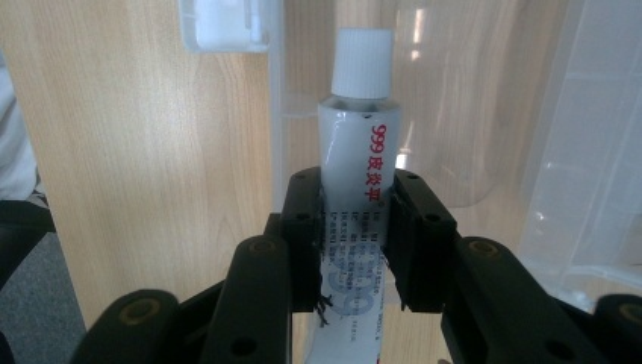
### How far does the spot at 118,210 lie from the point of view of this shot (inches)?
9.8

### white ointment tube visible? Write 1 for yes and 0 for no.
1

